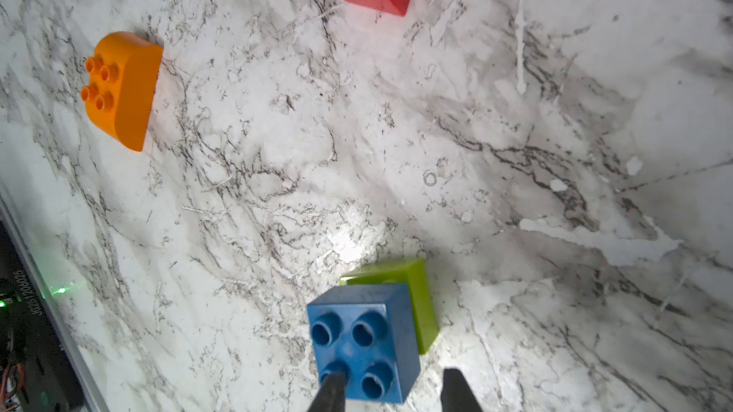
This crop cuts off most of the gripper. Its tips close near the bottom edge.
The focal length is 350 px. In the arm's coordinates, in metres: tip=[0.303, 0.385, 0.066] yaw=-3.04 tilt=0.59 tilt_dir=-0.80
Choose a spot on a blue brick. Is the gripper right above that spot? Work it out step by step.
Blue brick: pixel (363, 328)
Where the gripper would land: (419, 357)
Offset right in the image ~ -0.015 m
Offset up in the image ~ 0.012 m
Image right, in the arm's axes = (cos(yaw), sin(yaw)) = (cos(-3.04), sin(-3.04)) = (-0.995, -0.101)
Image up, in the arm's axes = (-sin(yaw), cos(yaw)) = (0.101, -0.995)
Move = offset right * image right + offset up * image up = -0.015 * (-0.995, -0.101) + 0.012 * (0.101, -0.995) = (0.016, -0.010) m
Goal = tip + move = (0.303, 0.385) + (0.016, -0.010) = (0.319, 0.375) m
Length of the move = sqrt(0.016**2 + (-0.010)**2) = 0.019 m
Lined up (within 0.02 m)? 0.019 < 0.02, so yes
